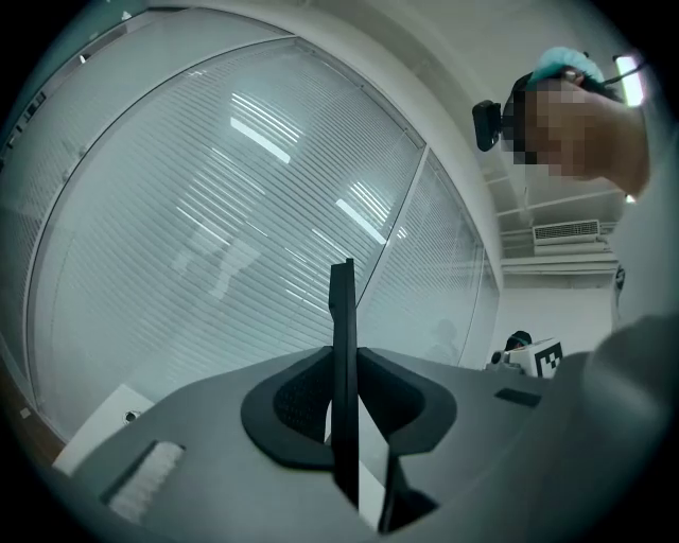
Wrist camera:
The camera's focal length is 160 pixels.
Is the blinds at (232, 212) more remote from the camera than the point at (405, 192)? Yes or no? No
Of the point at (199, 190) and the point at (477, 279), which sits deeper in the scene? The point at (477, 279)
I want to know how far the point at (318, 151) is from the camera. 474 mm
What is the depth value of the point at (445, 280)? 811 mm
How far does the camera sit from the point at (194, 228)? 307 mm
